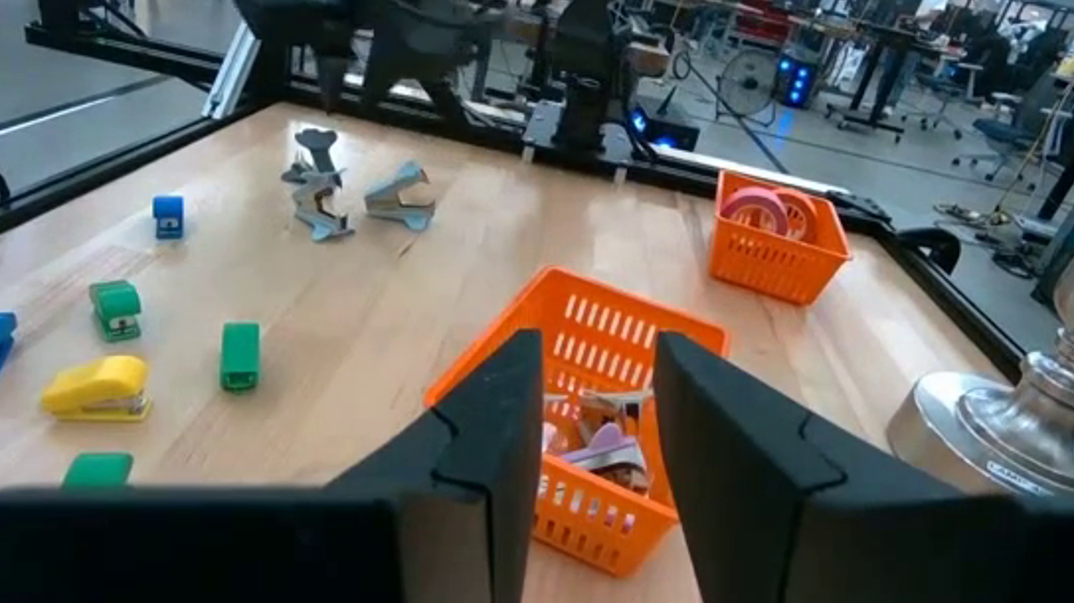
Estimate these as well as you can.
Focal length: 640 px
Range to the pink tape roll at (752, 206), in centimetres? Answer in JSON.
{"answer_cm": 59}
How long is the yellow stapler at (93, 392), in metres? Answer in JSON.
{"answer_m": 0.04}
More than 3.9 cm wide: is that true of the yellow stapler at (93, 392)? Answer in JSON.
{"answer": false}
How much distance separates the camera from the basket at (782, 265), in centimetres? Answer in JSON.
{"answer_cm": 52}
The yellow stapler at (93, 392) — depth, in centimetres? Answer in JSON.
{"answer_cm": 27}
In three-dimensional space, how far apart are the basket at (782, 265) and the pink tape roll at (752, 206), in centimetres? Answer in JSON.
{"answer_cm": 8}
